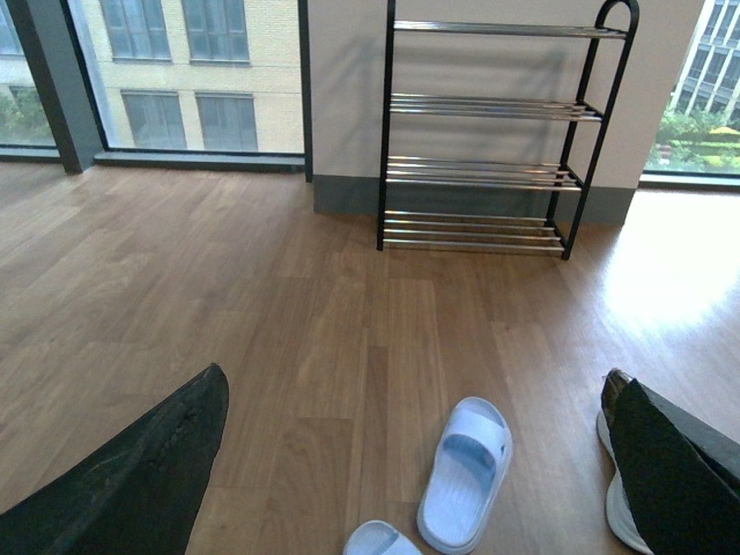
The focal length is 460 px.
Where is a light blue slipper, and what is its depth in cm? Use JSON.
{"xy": [474, 450], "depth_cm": 63.3}
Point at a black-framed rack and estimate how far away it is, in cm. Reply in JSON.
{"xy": [422, 230], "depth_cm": 129.6}
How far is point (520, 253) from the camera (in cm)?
117.5
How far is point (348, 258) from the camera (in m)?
1.144
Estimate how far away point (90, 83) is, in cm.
168.0
